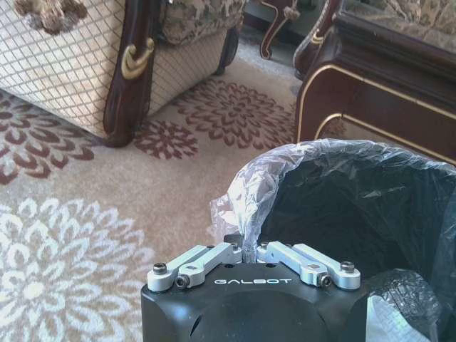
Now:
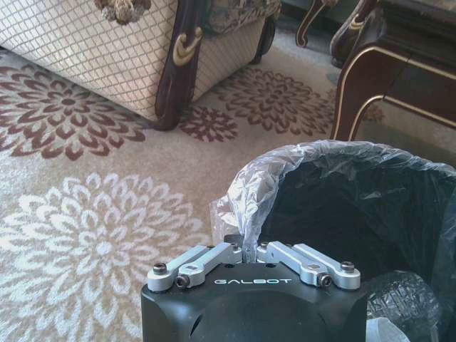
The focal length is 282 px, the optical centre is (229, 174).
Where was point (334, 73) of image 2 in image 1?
[297, 85]
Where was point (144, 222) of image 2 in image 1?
[87, 255]
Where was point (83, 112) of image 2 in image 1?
[21, 128]
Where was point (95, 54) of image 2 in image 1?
[33, 64]
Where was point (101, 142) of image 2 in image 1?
[41, 161]
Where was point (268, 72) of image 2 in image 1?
[232, 84]
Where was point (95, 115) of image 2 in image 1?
[35, 131]
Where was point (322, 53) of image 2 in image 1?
[286, 65]
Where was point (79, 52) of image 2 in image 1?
[14, 61]
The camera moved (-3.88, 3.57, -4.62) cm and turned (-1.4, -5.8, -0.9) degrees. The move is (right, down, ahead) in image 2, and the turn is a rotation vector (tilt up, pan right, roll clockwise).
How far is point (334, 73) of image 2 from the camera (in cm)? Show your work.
Match in image 1: (297, 85)
Lens distortion: small
Without the rotation = (297, 85) rotated by (1.4, 5.8, 0.9) degrees = (330, 76)
Disparity in x = 330 - 334 = -4 px, too small to triangulate
Estimated depth ≈ 169.6 cm
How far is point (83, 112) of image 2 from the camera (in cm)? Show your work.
Match in image 1: (21, 128)
Lens distortion: small
Without the rotation = (21, 128) rotated by (1.4, 5.8, 0.9) degrees = (62, 121)
Disparity in x = 62 - 83 = -21 px
Pixels from centre = 62 - 229 = -167 px
Depth = (focal length · move right - pixels from centre · move ahead) / disparity = (282 · (-3.88) - (-167) · (-4.62)) / (-21) = (-1094.16 - 771.54) / (-21) = -1865.7 / (-21) = 88.8 cm
